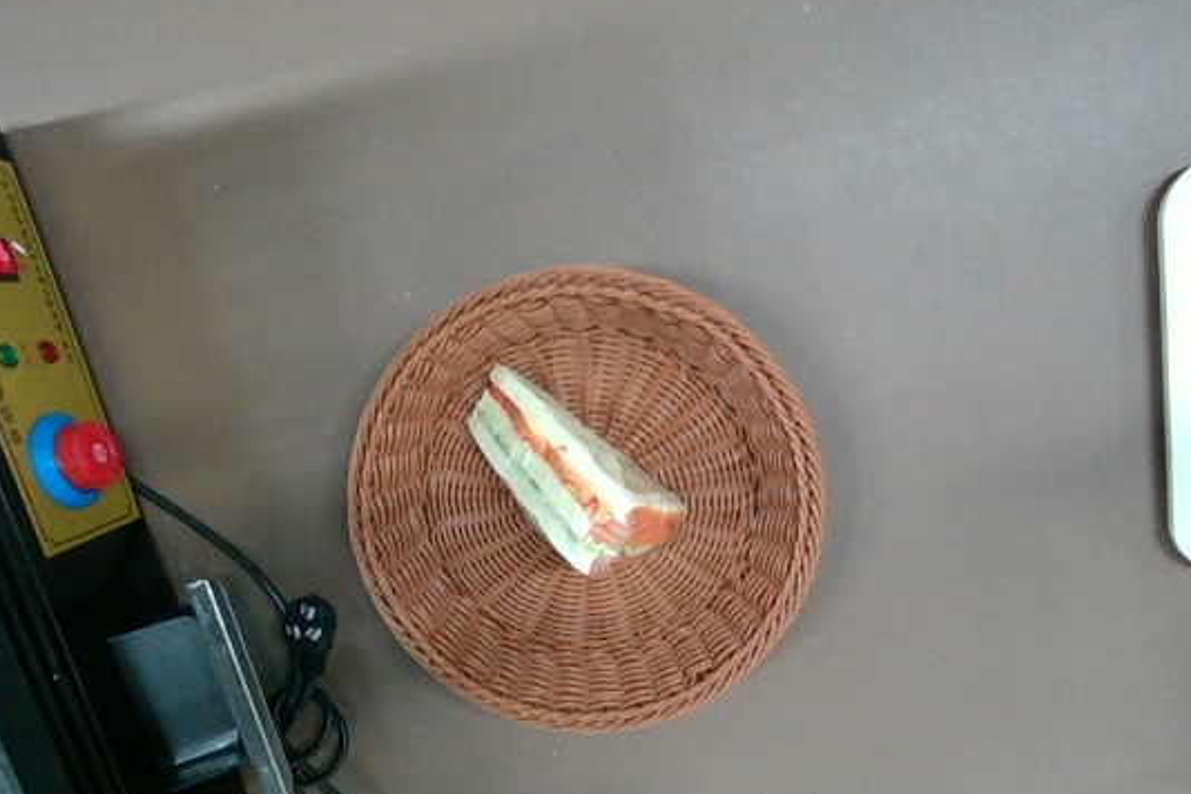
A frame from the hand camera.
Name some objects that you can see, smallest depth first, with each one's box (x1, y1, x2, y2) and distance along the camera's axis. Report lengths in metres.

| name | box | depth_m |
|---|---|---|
| packaged food | [468, 366, 687, 575] | 0.463 |
| brown wicker basket | [348, 268, 825, 732] | 0.580 |

